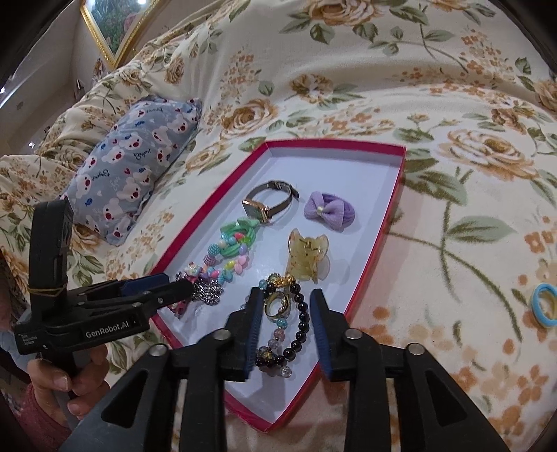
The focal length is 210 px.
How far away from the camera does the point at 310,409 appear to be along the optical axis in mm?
107

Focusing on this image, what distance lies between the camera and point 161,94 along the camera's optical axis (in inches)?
23.84

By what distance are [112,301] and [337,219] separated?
0.199 metres

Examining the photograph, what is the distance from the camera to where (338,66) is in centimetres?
35.7

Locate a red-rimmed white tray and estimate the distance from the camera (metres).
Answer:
[350, 255], 0.177 metres

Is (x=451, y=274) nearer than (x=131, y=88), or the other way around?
(x=451, y=274)

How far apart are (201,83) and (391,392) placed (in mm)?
838

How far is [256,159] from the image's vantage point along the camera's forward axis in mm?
314

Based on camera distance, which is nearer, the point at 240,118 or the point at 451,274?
the point at 451,274

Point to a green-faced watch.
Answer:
(269, 203)

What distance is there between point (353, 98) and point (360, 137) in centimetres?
18.0

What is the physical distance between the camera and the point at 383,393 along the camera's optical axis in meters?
0.047

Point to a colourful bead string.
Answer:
[231,250]

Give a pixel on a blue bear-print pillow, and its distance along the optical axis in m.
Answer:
(139,156), 0.497 m

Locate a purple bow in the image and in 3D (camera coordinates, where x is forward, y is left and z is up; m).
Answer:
(329, 210), at (0.196, -0.044, 0.026)

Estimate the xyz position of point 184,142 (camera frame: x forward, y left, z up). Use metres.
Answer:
(0.621, 0.335, 0.328)

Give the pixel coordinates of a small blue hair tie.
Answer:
(545, 306)

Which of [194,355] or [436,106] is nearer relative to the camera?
[194,355]

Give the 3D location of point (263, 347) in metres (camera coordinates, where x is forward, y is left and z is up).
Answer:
(0.147, 0.015, -0.082)

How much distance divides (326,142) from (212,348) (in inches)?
10.63

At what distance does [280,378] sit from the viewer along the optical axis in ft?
0.434

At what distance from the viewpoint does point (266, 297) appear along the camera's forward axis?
17.7cm

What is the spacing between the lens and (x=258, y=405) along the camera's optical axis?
122 millimetres
